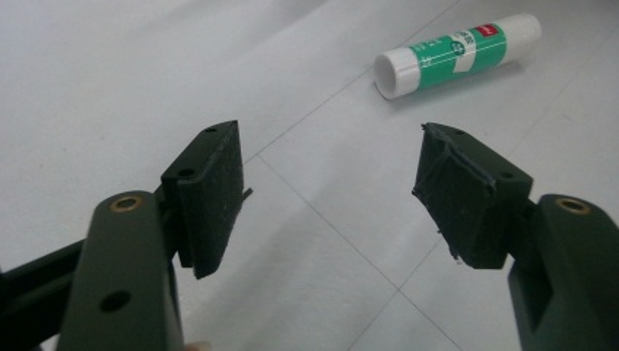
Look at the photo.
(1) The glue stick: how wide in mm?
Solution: 23 mm.
